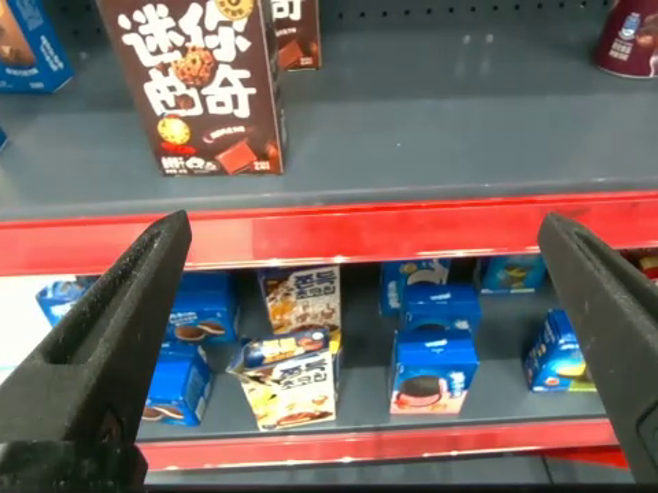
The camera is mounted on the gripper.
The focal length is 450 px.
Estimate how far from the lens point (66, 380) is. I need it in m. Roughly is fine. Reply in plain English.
The distance between the lens and point (66, 380) is 0.07 metres.
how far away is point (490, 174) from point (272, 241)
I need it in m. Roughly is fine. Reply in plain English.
Measured in 3D, the distance from point (272, 241) to point (490, 174) is 0.16 metres.
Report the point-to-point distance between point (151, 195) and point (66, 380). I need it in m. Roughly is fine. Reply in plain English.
Going straight from point (151, 195) to point (66, 380) covers 0.25 metres.
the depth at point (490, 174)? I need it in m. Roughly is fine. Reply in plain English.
The estimated depth of point (490, 174) from the camera is 0.31 metres.
